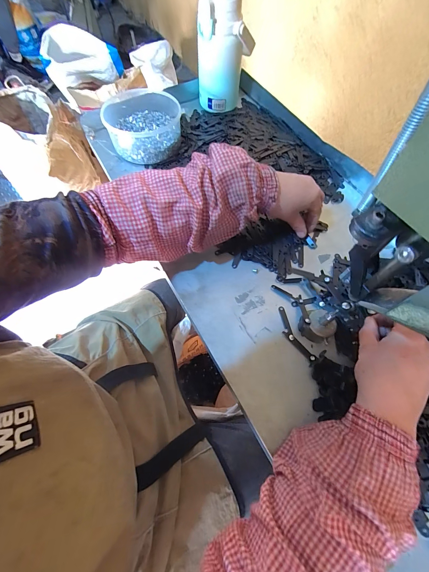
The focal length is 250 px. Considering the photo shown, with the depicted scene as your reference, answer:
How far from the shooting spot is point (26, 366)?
23.0 centimetres

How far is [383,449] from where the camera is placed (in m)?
0.215

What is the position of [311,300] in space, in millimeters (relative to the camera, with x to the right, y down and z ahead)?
(147, 22, 374)

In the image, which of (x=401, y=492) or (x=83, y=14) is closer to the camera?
(x=401, y=492)

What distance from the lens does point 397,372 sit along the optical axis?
9.47 inches

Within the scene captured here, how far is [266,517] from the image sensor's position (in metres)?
0.226

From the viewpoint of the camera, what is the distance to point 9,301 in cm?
23.2

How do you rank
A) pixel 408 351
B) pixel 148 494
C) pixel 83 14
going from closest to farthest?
1. pixel 408 351
2. pixel 148 494
3. pixel 83 14

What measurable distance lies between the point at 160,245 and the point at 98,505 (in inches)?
10.62

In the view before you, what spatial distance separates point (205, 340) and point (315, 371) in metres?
0.151

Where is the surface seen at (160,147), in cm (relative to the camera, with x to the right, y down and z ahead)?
(-10.6, -27.1, 48.8)

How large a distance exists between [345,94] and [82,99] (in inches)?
43.68

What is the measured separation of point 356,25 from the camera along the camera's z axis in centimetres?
98.2

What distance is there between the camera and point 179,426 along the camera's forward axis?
1.638ft

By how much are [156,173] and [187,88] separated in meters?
0.418

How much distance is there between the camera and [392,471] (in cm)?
20.9

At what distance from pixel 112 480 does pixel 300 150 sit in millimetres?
593

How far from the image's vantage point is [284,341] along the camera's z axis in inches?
13.62

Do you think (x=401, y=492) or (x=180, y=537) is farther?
(x=180, y=537)

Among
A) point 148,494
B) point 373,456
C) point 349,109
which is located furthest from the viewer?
point 349,109

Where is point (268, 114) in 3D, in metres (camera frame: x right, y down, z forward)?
(0.124, -0.396, 0.574)

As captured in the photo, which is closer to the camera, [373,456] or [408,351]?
[373,456]

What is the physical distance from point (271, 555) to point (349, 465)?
0.098 metres
